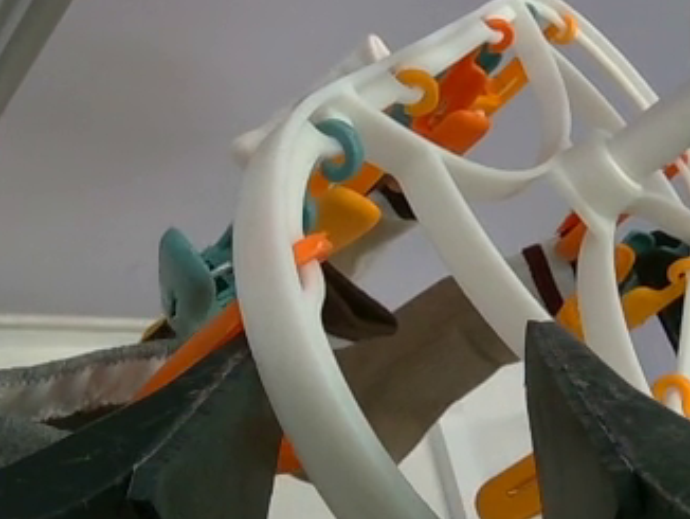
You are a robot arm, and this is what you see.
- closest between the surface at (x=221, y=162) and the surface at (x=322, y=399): surface at (x=322, y=399)
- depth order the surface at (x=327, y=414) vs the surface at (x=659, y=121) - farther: surface at (x=659, y=121)
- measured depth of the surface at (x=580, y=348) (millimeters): 121
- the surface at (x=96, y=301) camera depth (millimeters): 636
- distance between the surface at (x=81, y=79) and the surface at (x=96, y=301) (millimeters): 227
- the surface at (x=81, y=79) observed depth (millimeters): 453
